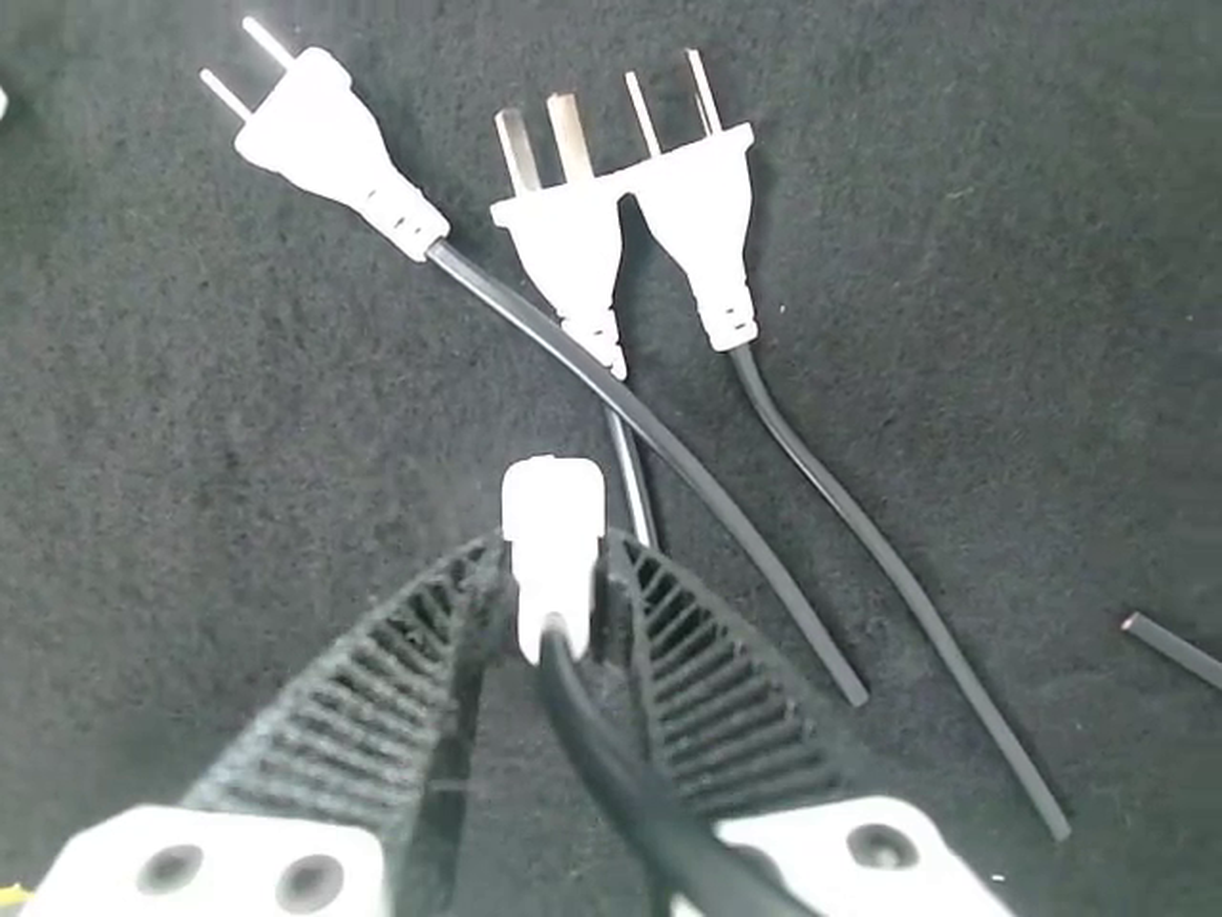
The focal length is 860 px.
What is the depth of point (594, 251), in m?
0.162
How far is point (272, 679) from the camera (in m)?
0.191
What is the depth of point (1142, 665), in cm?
17.7
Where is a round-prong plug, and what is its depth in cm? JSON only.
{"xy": [325, 132], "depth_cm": 15.8}
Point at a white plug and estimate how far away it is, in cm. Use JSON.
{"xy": [552, 543], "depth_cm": 12.5}
